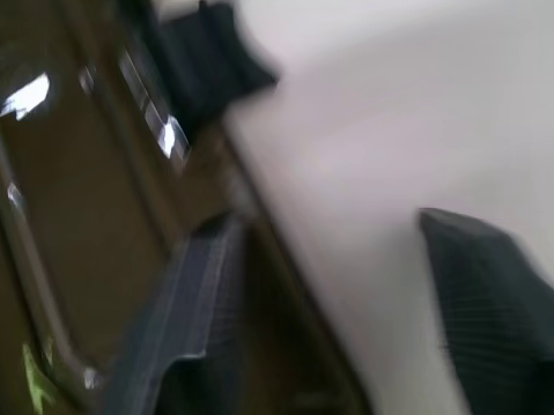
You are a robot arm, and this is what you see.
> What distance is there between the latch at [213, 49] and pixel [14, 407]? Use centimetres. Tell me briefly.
Straight-line distance, the latch at [213, 49] to pixel [14, 407]: 9.3 cm.
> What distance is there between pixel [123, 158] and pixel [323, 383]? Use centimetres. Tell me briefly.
Straight-line distance, pixel [123, 158] to pixel [323, 383]: 7.2 cm.
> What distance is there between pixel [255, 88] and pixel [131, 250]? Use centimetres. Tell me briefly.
Straight-line distance, pixel [255, 88] to pixel [131, 250]: 4.8 cm.
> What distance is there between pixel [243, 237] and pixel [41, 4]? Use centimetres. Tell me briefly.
Straight-line distance, pixel [243, 237] to pixel [41, 4]: 10.1 cm.
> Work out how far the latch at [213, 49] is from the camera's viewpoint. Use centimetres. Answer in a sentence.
The estimated depth of the latch at [213, 49] from the camera is 10.8 cm.
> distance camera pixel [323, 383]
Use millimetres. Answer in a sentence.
The distance from the camera to pixel [323, 383] is 90 mm.
